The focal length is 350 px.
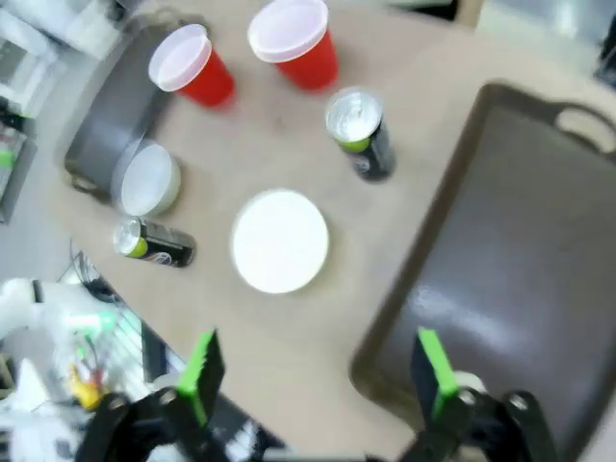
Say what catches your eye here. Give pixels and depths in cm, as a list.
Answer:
- bowl [280, 242]: 39.2 cm
- can [358, 133]: 29.4 cm

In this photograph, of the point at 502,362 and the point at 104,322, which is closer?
the point at 502,362

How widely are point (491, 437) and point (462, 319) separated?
27.4 centimetres

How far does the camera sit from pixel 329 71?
1.356ft

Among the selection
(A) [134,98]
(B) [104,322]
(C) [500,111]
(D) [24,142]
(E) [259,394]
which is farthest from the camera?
(D) [24,142]

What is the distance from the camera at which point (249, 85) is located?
491mm

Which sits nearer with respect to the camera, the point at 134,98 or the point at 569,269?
the point at 569,269

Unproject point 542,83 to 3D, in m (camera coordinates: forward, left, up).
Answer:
(0.343, -0.289, 0.196)

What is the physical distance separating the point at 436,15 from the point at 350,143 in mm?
326

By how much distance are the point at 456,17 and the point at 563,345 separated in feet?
1.55

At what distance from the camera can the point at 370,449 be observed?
0.34m

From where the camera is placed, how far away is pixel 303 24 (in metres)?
0.35

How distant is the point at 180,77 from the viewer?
1.293 feet

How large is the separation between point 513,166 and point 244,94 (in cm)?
38.4

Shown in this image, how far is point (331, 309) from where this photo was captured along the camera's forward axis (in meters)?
0.39

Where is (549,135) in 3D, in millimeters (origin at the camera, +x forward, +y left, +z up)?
(331, -276, 121)

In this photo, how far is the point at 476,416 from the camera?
0.278 feet

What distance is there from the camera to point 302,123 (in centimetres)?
44.8
